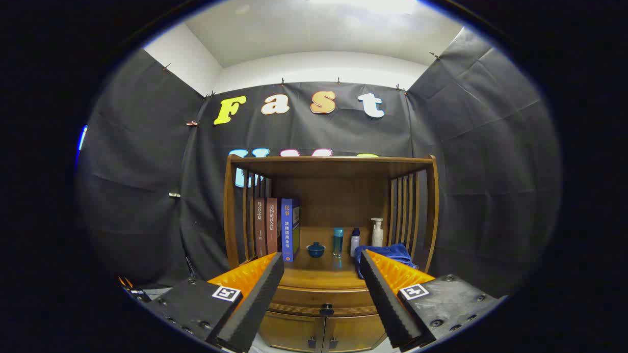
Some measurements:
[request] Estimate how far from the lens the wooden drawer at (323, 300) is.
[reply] 338 millimetres.
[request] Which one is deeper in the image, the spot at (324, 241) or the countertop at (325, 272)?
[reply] The spot at (324, 241).
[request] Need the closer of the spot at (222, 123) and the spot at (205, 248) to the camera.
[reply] The spot at (205, 248).
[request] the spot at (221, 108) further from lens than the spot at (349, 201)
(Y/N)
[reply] Y.
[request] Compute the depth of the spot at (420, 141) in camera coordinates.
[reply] 1094 millimetres.
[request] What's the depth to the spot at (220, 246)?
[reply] 1161 millimetres.
